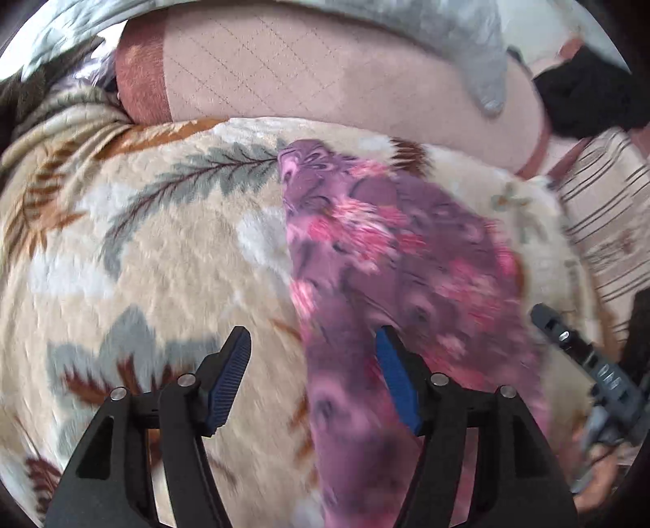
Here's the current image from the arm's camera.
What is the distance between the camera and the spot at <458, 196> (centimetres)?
Roughly 26.5 cm.
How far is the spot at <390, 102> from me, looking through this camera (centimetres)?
Roughly 26.4 cm.
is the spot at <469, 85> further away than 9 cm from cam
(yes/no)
Yes.
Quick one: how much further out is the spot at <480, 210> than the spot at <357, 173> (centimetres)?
Roughly 9.7 cm.
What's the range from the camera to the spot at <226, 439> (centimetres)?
Roughly 12.1 cm.
